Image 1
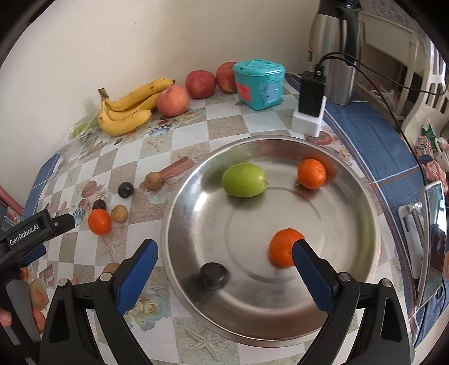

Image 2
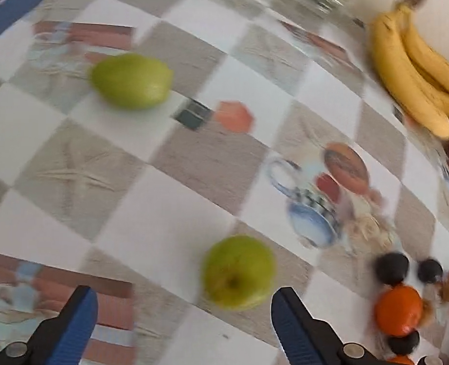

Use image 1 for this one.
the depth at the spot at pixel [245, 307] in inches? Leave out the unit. 5.6
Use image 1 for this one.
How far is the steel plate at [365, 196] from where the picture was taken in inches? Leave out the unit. 5.8
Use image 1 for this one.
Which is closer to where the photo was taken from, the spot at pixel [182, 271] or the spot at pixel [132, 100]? spot at pixel [182, 271]
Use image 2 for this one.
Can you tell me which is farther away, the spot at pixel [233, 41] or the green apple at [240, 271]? spot at pixel [233, 41]
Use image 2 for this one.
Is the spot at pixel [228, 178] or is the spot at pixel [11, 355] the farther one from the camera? spot at pixel [228, 178]
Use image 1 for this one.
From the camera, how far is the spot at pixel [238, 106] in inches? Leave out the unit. 12.4
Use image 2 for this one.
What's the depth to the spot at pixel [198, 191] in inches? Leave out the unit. 7.5
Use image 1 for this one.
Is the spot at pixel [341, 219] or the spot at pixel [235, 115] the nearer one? spot at pixel [341, 219]
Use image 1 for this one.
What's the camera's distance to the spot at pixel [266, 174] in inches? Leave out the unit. 8.6
